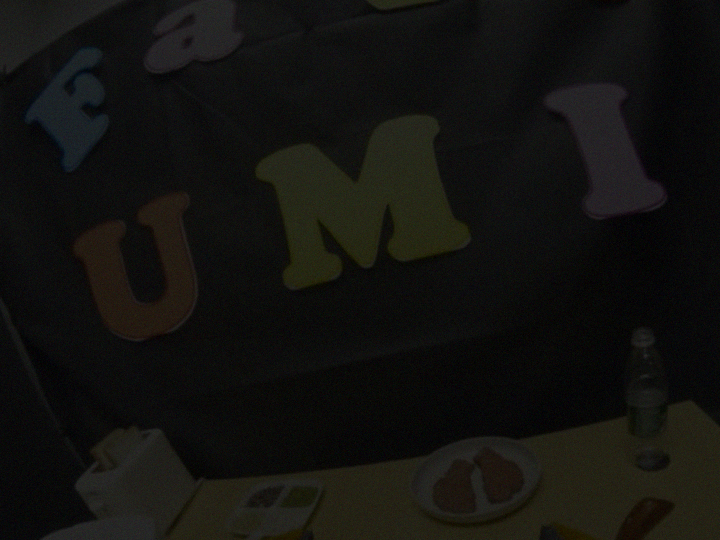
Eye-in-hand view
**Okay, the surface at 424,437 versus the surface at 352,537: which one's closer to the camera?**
The surface at 352,537.

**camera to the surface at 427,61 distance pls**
83.8 cm.

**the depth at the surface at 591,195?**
76.0 cm.

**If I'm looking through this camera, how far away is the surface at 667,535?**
34.6 cm.

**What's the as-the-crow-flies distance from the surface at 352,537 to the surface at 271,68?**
98.8 cm.

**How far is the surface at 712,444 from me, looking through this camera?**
47.3 cm.

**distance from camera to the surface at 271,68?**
86.9 cm.

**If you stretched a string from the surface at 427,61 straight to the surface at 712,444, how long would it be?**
93.5 cm.

